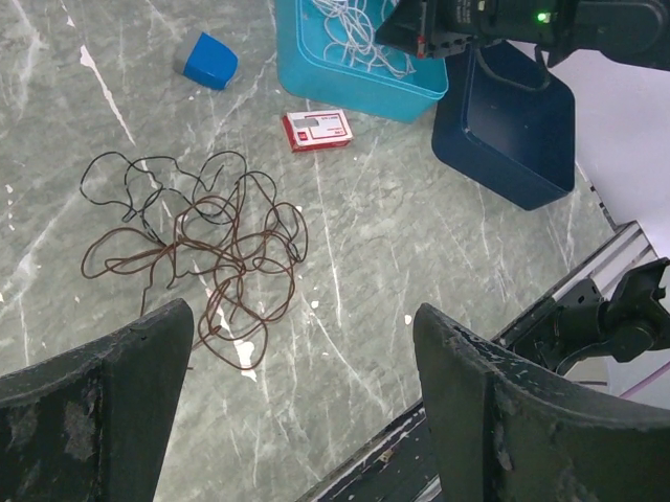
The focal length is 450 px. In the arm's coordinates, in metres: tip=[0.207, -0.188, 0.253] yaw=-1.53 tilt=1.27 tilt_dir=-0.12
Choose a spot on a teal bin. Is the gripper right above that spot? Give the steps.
Teal bin: at (319, 78)
Going straight down, the gripper lands at: (170, 367)
Offset right in the picture: about 0.104 m
Offset up in the picture: about 0.287 m
Picture right, in the arm's axes = (cos(yaw), sin(yaw)) = (cos(-1.53), sin(-1.53)) = (0.041, -0.999)
Picture up, in the arm's axes = (-sin(yaw), cos(yaw)) = (0.999, 0.041)
Move = offset right * picture right + offset up * picture up = 0.104 * (0.041, -0.999) + 0.287 * (0.999, 0.041) = (0.291, -0.092) m
Target = tip + move = (0.207, -0.188) + (0.291, -0.092) = (0.498, -0.280) m
Length of the move = sqrt(0.291^2 + (-0.092)^2) = 0.305 m
Lined up (within 0.02 m)? 0.305 >= 0.02, so no
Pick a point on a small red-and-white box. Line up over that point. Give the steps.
Small red-and-white box: at (316, 130)
Going straight down, the gripper lands at: (170, 367)
Offset right in the picture: about 0.112 m
Offset up in the picture: about 0.242 m
Picture right, in the arm's axes = (cos(yaw), sin(yaw)) = (cos(-1.53), sin(-1.53)) = (0.041, -0.999)
Picture up, in the arm's axes = (-sin(yaw), cos(yaw)) = (0.999, 0.041)
Move = offset right * picture right + offset up * picture up = 0.112 * (0.041, -0.999) + 0.242 * (0.999, 0.041) = (0.246, -0.102) m
Target = tip + move = (0.207, -0.188) + (0.246, -0.102) = (0.453, -0.290) m
Length of the move = sqrt(0.246^2 + (-0.102)^2) = 0.266 m
Already lined up (within 0.02 m)? 0.266 >= 0.02, so no
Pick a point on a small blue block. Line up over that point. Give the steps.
Small blue block: at (205, 60)
Going straight down, the gripper lands at: (170, 367)
Offset right in the picture: about -0.007 m, ignoring height (the point only appears right of the landing spot because of the viewpoint)
Offset up in the picture: about 0.277 m
Picture right, in the arm's axes = (cos(yaw), sin(yaw)) = (cos(-1.53), sin(-1.53)) = (0.041, -0.999)
Picture up, in the arm's axes = (-sin(yaw), cos(yaw)) = (0.999, 0.041)
Move = offset right * picture right + offset up * picture up = -0.007 * (0.041, -0.999) + 0.277 * (0.999, 0.041) = (0.276, 0.018) m
Target = tip + move = (0.207, -0.188) + (0.276, 0.018) = (0.483, -0.170) m
Length of the move = sqrt(0.276^2 + 0.018^2) = 0.277 m
Already lined up (within 0.02 m)? 0.277 >= 0.02, so no
